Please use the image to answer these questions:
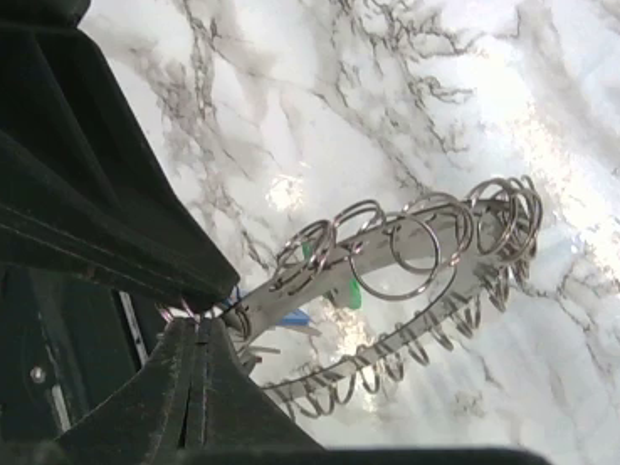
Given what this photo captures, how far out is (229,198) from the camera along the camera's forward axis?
411 millimetres

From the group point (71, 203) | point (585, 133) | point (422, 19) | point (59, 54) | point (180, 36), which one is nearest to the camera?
point (71, 203)

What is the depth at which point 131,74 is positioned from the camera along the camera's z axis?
0.465 metres

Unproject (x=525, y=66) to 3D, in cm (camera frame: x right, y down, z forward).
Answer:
(11.0, -8.6, 35.8)

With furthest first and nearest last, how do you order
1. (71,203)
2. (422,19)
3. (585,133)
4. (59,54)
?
(422,19) → (585,133) → (59,54) → (71,203)

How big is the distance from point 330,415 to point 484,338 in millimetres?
91

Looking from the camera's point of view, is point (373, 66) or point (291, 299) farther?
point (373, 66)

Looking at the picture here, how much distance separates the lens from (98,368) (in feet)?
1.391

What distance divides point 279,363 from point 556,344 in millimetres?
144

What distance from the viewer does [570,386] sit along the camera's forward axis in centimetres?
31.9

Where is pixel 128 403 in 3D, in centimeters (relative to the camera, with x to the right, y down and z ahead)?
(-2.6, 2.5, 9.2)

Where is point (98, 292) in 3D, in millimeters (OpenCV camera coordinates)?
(-144, 41, 436)

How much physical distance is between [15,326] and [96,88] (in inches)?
13.43

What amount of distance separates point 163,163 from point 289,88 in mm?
99

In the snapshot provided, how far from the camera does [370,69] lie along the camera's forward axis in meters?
0.391

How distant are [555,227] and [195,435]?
0.944ft

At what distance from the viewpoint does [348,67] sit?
0.397m

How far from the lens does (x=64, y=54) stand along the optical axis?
168mm

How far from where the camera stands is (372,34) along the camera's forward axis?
1.298 feet

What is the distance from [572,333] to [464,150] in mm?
106

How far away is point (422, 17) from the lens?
15.17 inches

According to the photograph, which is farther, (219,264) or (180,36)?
(180,36)
